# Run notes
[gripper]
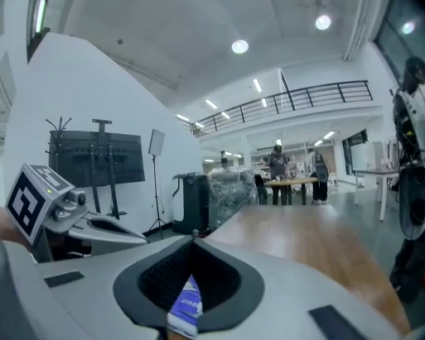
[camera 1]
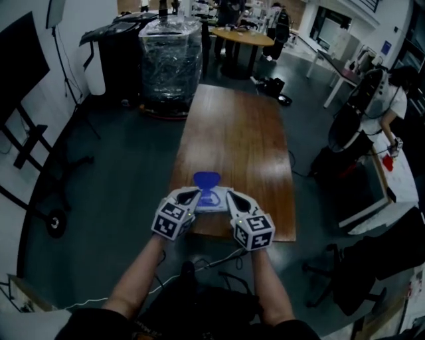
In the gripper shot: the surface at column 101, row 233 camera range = 0.11m
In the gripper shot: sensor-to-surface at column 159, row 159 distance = 2.24m
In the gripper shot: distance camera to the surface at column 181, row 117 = 7.20m
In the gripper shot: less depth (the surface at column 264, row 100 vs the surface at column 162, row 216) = The surface at column 162, row 216
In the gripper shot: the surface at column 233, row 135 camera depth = 4.69m
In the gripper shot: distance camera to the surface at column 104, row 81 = 1.34m
